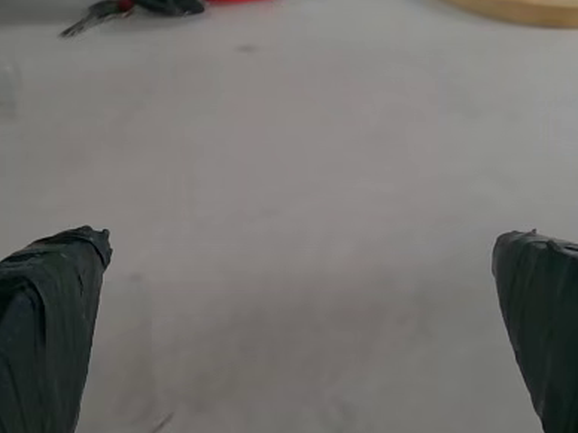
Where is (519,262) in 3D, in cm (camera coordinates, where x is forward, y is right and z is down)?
(9.6, 3.6, 0.7)

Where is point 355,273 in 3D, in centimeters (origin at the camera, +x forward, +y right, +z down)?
(17.5, 1.9, 1.7)

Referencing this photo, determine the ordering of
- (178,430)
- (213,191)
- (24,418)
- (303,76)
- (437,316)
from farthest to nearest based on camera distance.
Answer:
(303,76), (213,191), (437,316), (178,430), (24,418)

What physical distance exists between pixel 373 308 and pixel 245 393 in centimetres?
4.4

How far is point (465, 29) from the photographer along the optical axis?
31.1cm

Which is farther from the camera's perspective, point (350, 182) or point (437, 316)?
point (350, 182)

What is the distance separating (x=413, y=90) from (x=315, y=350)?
14.3 centimetres

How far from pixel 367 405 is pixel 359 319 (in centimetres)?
2.6

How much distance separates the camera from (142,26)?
0.293 meters

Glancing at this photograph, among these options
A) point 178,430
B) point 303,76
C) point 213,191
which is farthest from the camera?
point 303,76

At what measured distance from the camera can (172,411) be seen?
138 millimetres

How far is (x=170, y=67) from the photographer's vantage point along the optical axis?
0.261m

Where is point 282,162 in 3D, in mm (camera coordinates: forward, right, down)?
(214, -3, -20)

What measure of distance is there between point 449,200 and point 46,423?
0.517 ft

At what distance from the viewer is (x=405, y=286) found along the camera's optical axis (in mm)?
172

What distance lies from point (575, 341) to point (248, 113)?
0.176 meters

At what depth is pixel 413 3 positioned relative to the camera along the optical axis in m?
0.335

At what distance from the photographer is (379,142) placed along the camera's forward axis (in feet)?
0.740

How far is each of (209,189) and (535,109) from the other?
142 mm

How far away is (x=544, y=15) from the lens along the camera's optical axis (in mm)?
320

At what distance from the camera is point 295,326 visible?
15.9cm

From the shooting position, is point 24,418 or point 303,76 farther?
point 303,76
